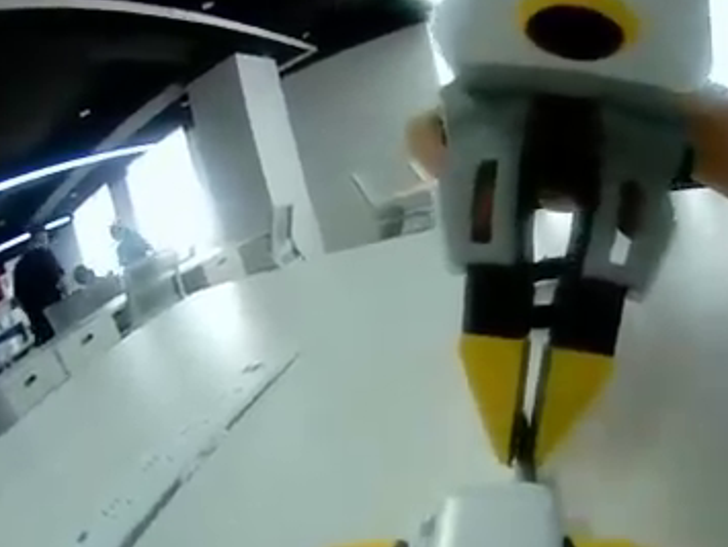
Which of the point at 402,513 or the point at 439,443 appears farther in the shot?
the point at 439,443

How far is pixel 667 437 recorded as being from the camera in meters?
0.125

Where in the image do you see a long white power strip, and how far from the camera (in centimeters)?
(148, 496), 20.6 centimeters

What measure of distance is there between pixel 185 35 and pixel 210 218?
2020mm

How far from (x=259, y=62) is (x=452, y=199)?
4.977 m

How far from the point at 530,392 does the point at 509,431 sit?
73 millimetres

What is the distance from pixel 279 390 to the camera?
0.295 metres

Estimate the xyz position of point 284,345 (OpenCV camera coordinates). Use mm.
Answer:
(-75, 63, 391)

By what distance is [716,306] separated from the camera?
7.90 inches

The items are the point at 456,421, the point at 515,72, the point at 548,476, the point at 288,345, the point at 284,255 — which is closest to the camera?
the point at 515,72

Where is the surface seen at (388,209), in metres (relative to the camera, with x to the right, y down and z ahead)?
(0.139, -0.384, 2.610)

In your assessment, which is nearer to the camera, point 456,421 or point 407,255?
point 456,421

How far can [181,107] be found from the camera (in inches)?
190.32

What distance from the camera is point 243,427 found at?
0.848 feet

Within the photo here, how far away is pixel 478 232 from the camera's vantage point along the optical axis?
0.435 ft

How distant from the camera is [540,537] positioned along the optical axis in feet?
0.262

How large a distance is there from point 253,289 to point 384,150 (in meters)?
4.286

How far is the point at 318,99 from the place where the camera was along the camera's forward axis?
4928mm
